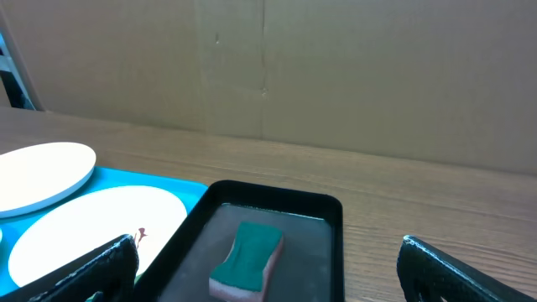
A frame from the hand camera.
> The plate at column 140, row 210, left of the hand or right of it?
left
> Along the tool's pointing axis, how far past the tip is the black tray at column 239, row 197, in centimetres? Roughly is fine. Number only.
27
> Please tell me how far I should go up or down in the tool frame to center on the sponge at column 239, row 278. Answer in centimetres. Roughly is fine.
15 down
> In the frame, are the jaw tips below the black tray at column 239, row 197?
Yes.
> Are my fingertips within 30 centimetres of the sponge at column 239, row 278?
Yes.
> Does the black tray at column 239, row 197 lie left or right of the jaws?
left
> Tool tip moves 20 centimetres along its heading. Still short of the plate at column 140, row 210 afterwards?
Yes.
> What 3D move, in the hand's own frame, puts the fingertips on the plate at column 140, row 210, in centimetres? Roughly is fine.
18 to the left, 17 down, 24 forward
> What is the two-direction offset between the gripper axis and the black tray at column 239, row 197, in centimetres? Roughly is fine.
4 to the left, 16 down
